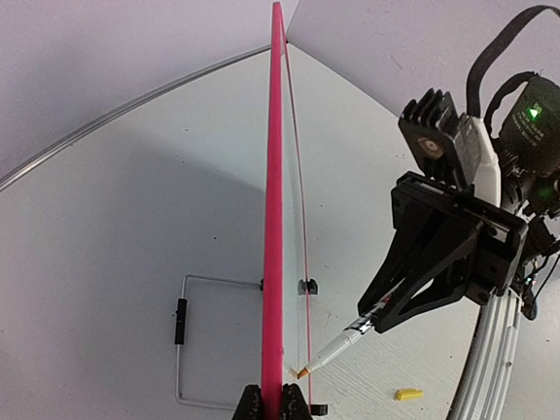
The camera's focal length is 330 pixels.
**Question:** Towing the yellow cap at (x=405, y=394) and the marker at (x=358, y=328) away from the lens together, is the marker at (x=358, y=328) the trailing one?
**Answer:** Yes.

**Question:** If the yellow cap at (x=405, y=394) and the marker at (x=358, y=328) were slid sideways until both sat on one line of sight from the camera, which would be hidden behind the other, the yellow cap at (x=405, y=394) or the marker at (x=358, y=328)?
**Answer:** The yellow cap.

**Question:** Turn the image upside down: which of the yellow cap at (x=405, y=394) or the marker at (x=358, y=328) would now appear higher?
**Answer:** The yellow cap.

